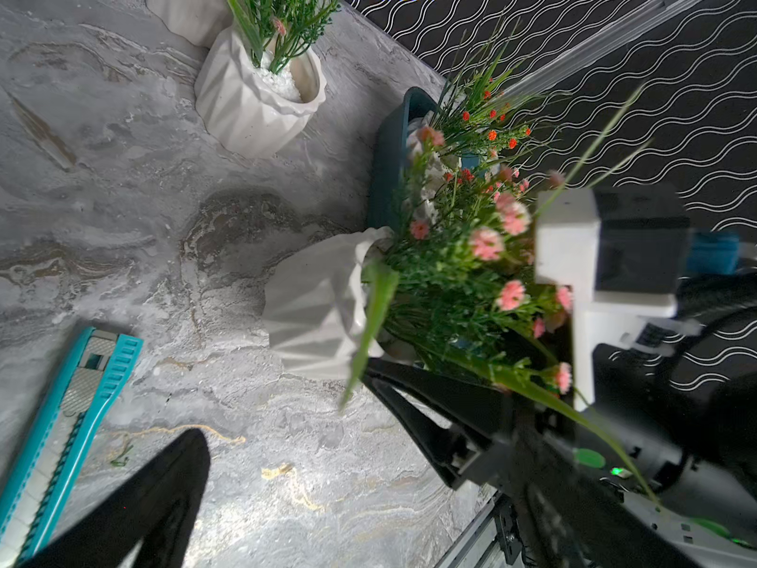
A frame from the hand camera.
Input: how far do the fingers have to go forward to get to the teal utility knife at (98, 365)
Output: 8.4 centimeters
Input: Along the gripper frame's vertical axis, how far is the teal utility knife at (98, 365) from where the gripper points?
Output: down by 4.8 centimeters
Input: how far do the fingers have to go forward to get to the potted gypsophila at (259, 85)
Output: 21.1 centimeters
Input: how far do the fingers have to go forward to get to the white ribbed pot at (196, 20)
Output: 28.1 centimeters
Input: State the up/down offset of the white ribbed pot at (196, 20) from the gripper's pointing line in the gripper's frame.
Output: up by 14.5 centimeters
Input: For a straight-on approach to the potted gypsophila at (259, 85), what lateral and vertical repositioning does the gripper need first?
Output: left by 7.7 centimeters, up by 9.5 centimeters
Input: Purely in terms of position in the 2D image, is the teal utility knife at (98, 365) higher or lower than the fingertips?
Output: higher
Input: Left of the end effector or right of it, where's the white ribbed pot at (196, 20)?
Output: left
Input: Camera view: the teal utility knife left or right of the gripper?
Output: left
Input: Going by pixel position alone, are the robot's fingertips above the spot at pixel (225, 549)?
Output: yes
